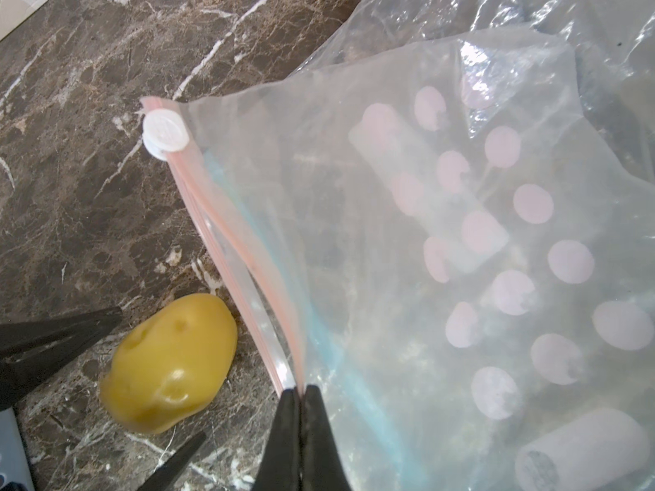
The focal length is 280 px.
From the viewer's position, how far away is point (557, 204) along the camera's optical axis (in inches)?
7.01

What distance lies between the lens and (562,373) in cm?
17.3

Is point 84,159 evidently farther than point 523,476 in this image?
Yes

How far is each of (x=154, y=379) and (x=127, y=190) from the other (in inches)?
6.20

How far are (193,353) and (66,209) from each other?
196mm

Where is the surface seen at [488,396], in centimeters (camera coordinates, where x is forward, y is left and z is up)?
(17.9, -9.6, -8.6)

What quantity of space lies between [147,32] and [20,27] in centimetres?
16.5

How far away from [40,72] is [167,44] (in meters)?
0.15

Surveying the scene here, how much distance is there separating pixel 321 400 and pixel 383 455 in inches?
5.25

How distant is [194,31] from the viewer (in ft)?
0.80

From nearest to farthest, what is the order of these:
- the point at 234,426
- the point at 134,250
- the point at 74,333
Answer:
the point at 74,333, the point at 234,426, the point at 134,250

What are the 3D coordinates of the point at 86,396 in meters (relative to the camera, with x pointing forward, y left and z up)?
(0.209, 0.198, -0.116)

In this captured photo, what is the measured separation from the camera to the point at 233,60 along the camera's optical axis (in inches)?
9.26

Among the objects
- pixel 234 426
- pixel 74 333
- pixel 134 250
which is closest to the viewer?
pixel 74 333

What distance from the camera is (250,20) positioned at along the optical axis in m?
0.24

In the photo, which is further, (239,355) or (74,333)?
(239,355)

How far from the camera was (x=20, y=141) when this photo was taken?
0.25m

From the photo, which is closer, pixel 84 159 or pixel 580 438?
pixel 580 438

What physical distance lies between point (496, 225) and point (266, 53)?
21.6 centimetres

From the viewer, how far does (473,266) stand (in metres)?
0.18

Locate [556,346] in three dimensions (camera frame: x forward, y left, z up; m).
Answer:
(0.174, -0.130, -0.055)

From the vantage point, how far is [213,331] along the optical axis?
0.17 metres

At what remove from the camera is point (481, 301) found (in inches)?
7.17
